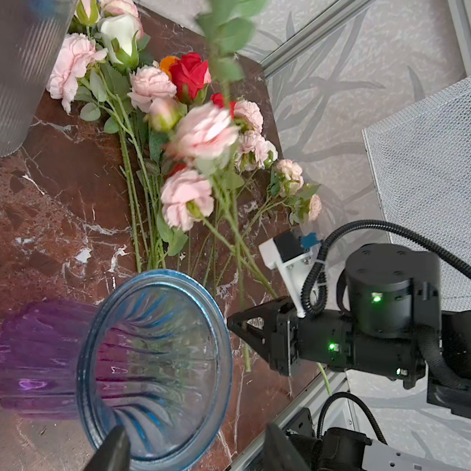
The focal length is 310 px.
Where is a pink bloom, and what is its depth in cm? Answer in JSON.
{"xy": [79, 54], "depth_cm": 33.3}
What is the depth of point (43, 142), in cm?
36.6
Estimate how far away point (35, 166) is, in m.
0.35
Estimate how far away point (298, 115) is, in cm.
78.6
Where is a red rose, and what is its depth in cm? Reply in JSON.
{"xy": [189, 71], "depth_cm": 45.9}
